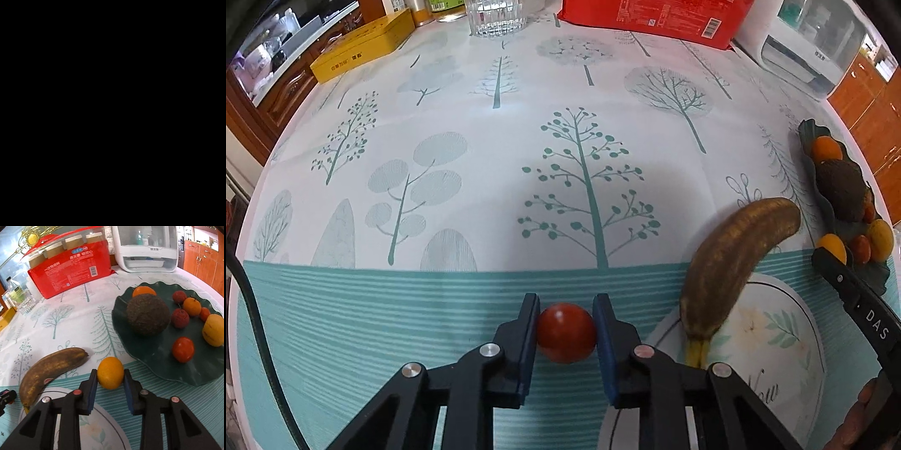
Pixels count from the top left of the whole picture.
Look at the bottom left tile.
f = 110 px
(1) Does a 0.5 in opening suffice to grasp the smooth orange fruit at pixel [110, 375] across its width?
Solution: no
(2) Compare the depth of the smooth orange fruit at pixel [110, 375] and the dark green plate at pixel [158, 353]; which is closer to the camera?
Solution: smooth orange fruit
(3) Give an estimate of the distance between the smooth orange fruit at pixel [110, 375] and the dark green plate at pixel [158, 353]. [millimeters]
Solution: 72
